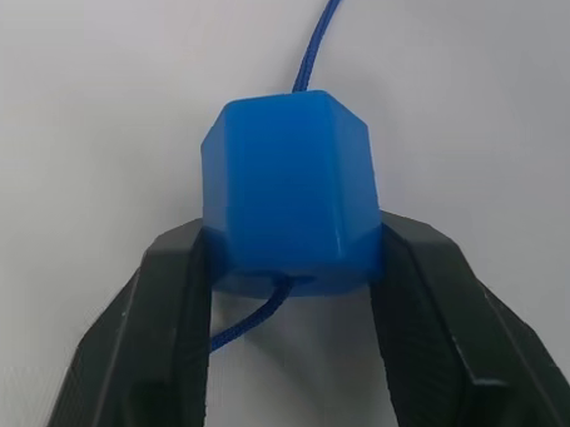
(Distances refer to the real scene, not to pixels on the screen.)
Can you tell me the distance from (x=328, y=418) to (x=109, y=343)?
0.154 ft

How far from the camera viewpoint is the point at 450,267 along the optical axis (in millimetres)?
72

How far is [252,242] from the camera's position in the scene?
79mm

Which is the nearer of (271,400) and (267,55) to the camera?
(271,400)

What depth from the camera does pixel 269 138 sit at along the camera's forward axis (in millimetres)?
83

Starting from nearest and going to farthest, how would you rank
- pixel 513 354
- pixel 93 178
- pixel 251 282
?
pixel 513 354
pixel 251 282
pixel 93 178

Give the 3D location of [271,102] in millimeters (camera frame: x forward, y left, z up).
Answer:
(85, 2, 19)

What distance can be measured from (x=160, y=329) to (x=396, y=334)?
3.8cm

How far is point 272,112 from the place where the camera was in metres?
0.084

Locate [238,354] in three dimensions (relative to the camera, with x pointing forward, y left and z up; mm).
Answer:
(98, 9, -27)

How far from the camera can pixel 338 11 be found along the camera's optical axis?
4.56 inches

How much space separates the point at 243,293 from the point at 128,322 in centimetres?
3.1

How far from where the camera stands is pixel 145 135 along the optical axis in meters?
0.114

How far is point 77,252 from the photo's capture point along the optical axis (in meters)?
0.110

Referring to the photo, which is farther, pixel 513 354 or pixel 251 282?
pixel 251 282

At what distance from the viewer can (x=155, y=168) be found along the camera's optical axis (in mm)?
112

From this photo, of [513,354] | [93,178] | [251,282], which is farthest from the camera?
[93,178]

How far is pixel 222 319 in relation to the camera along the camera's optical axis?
10.0cm

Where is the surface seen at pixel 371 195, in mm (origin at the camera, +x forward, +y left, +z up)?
(88, -15, 3)

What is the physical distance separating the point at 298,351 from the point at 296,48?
0.221 ft

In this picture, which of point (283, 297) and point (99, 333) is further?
point (283, 297)

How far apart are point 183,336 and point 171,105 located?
6.6 cm

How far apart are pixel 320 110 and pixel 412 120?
34 mm
